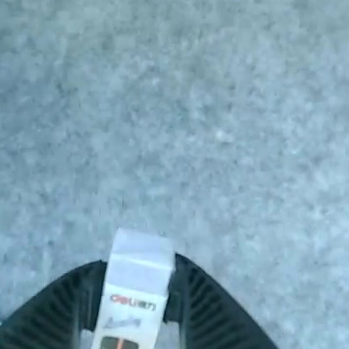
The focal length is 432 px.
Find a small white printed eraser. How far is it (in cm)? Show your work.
Position in the image: (126, 329)
Edge pixels: (96, 322), (157, 336)
Span in the image = √((157 - 96)² + (336 - 322)²) = 63 px
Physical span ≈ 1.6 cm
Distance from the camera = focal length × physical span / span in the image = 432 × 1.6 / 63 = 11.0 cm
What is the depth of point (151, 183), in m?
0.160
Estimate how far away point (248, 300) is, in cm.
17.2
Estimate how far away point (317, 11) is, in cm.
13.8
